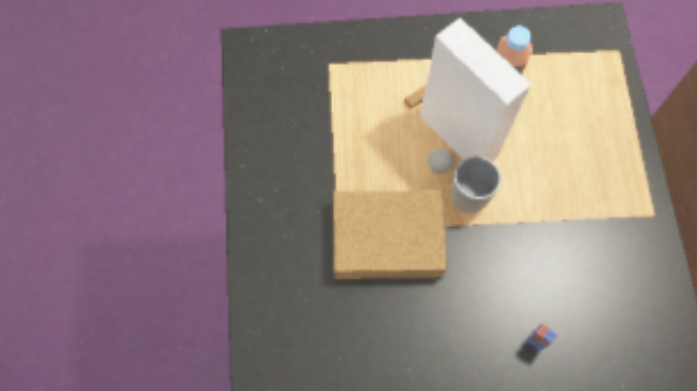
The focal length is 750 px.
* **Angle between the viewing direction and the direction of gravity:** 22°
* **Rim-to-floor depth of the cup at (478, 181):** 2.4 inches
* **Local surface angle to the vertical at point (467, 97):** 0°
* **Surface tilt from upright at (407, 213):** 90°
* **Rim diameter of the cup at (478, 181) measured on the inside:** 2.3 inches
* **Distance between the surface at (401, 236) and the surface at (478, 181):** 5.9 inches
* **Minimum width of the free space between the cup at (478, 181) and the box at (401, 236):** 0.6 inches
